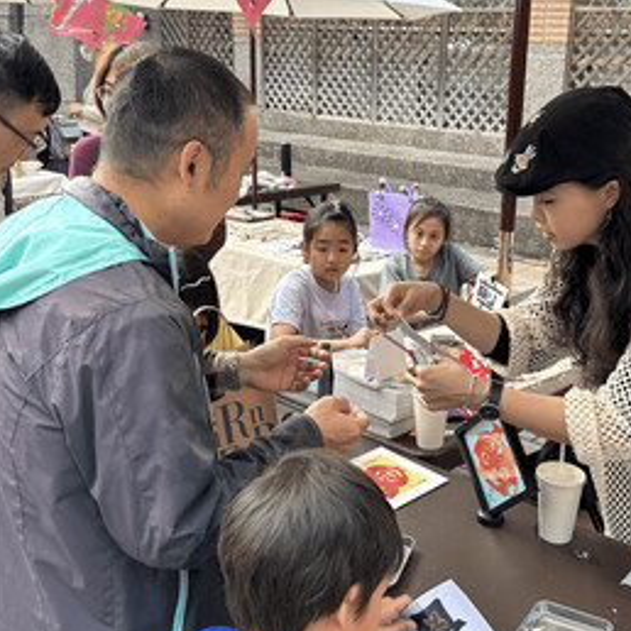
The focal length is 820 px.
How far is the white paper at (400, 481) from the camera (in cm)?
211.3
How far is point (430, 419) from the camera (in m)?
2.32
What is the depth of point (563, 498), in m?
1.79
